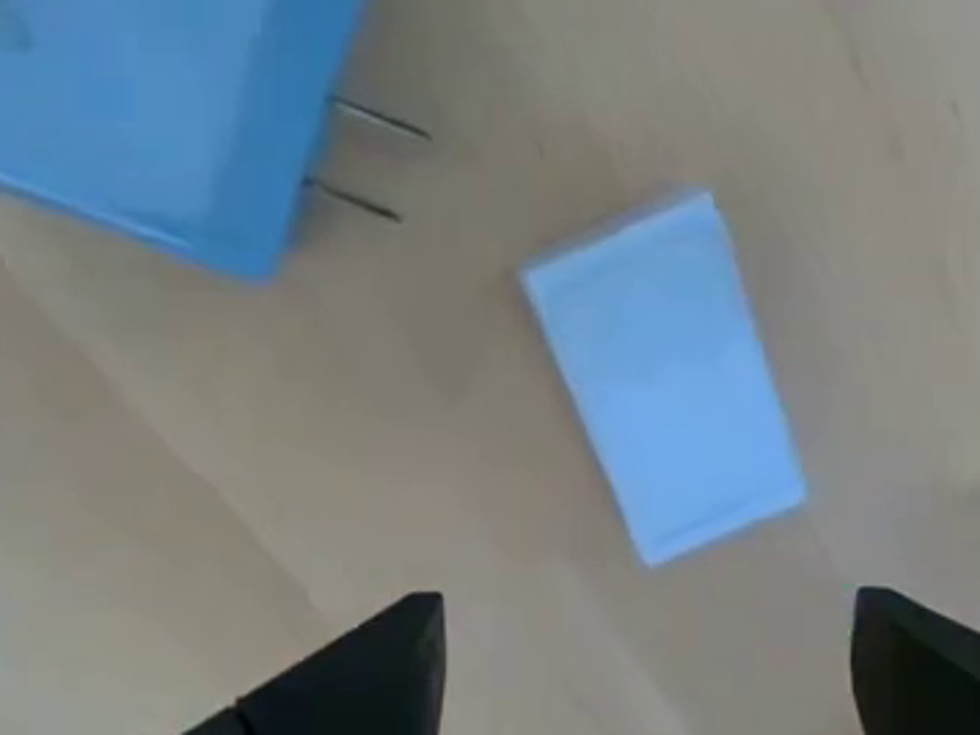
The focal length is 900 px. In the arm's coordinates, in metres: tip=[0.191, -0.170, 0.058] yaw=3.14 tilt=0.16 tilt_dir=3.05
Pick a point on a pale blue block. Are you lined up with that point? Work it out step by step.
Pale blue block: pixel (637, 293)
Going straight down, the gripper lands at: (568, 440)
Gap right in the image ≈ 0.010 m
Gap up in the image ≈ 0.031 m
Image right, in the arm's axes = (cos(yaw), sin(yaw)) = (cos(3.14), sin(3.14)) = (-1.000, 0.002)
Image up, in the arm's axes = (-sin(yaw), cos(yaw)) = (-0.002, -1.000)
Move = gap right · image right + gap up · image up = 0.010 · (-1.000, 0.002) + 0.031 · (-0.002, -1.000) = (-0.010, -0.031) m
Target = tip + move = (0.191, -0.170) + (-0.010, -0.031) = (0.181, -0.201) m
Distance to move = √((-0.010)² + (-0.031)²) = 0.033 m
Lined up (within 0.02 m)? 0.033 ≥ 0.02, so no
